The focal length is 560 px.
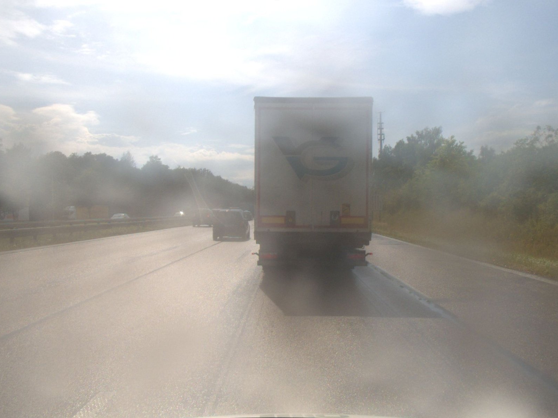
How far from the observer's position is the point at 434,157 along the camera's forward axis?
60.2 metres

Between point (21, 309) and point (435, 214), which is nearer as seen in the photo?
point (21, 309)

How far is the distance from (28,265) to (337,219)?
28.1ft

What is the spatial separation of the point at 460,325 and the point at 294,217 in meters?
5.22

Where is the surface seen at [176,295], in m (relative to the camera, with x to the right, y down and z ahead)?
(-1.83, 1.47, 10.08)

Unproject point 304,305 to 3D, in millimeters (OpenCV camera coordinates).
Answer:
(410, 1472, 9002)

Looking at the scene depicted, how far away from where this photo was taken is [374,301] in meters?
9.46

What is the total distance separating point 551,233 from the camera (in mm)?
27437

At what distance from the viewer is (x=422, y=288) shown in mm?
11160

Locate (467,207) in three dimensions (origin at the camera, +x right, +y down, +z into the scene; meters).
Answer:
(15.51, -0.09, 46.44)

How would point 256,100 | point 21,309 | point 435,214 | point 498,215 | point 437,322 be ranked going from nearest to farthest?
point 437,322 < point 21,309 < point 256,100 < point 498,215 < point 435,214

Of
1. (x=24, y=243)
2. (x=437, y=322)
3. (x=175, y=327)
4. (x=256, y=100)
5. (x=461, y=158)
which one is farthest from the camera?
(x=461, y=158)

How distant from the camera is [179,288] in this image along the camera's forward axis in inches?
428

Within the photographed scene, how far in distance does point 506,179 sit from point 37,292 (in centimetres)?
3489

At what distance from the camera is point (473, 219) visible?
134ft

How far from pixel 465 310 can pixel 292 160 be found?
499cm

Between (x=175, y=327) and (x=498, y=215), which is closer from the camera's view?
(x=175, y=327)

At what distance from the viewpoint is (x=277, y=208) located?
478 inches

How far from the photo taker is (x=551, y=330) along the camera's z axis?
733 centimetres

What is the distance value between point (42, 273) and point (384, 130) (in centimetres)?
827

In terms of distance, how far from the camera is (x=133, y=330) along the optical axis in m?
6.97

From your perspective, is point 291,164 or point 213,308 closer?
point 213,308

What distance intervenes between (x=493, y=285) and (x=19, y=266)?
11.7m
